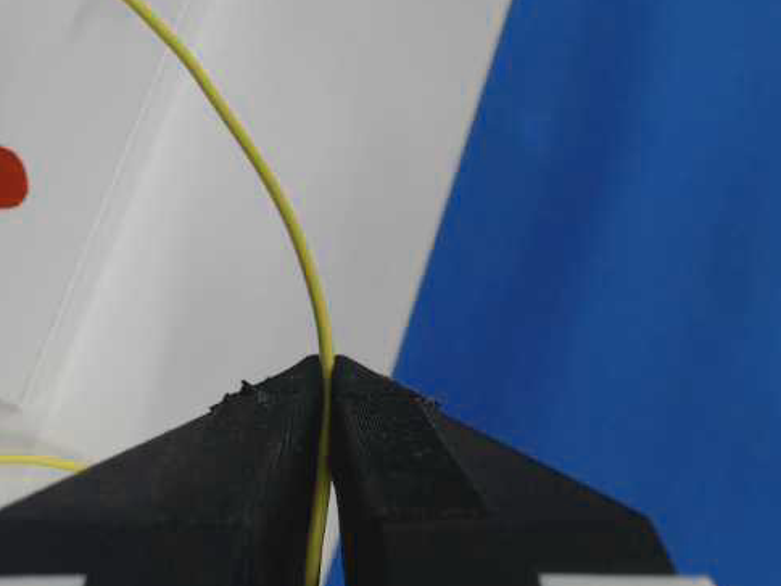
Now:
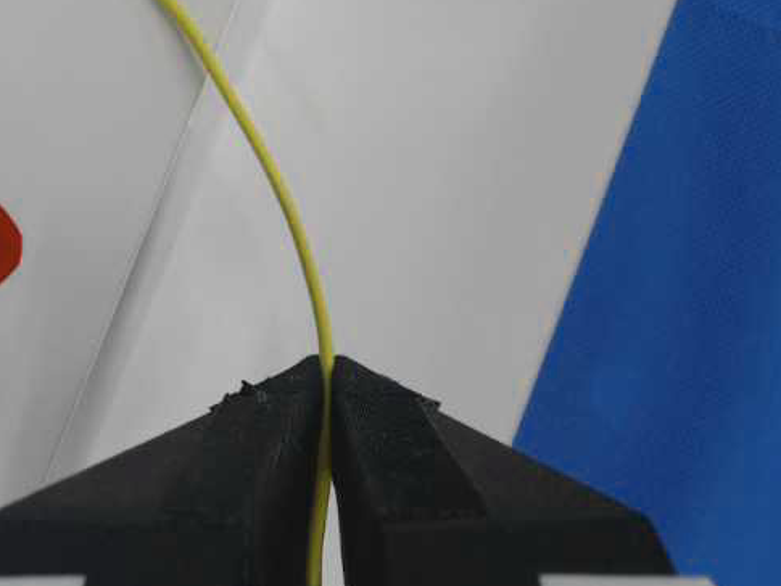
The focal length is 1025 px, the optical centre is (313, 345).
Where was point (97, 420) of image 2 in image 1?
[168, 92]
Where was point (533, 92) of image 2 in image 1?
out of view
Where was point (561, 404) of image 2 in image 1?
[491, 136]
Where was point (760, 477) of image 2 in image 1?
[641, 199]
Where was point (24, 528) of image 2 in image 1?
on the gripper
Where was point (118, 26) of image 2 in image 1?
out of view
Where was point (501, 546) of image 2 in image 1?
on the gripper
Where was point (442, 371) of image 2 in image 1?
[405, 89]
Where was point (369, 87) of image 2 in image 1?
out of view
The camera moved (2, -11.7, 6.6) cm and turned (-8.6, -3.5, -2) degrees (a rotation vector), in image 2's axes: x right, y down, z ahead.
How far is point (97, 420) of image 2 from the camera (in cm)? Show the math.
Match in image 1: (168, 92)
Lens distortion: small
With the camera's turn undone = (168, 92) rotated by (8.6, 3.5, 2) degrees = (238, -81)
Parallax in y = -81 - 420 = -501 px
Pixels from centre = -81 - 345 = -426 px
Depth = (focal length · move down - pixels from centre · move ahead) / parallax = (1025 · (-11.7) - (-426) · 6.6) / (-501) = (-11992.5 - (-2811.6)) / (-501) = -9180.9 / (-501) = 18.3 cm
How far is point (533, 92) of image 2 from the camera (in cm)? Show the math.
Match in image 1: out of view, so can't triangulate
Depth ≈ 20.2 cm
